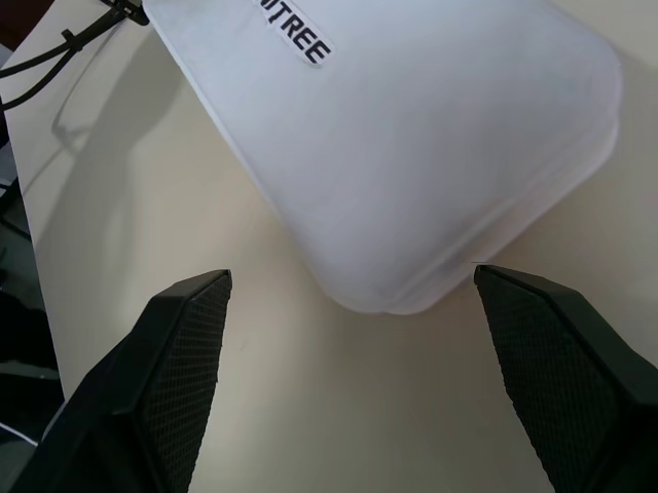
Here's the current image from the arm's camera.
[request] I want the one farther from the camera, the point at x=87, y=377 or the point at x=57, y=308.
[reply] point at x=57, y=308
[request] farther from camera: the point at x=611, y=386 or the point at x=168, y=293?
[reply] point at x=168, y=293
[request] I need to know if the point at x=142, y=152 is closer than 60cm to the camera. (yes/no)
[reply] Yes.
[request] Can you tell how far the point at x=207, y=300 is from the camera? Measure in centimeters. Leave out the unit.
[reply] 8.3
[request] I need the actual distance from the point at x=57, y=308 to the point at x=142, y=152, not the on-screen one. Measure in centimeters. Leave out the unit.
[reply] 10.7
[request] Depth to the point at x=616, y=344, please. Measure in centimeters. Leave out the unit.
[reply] 6.3
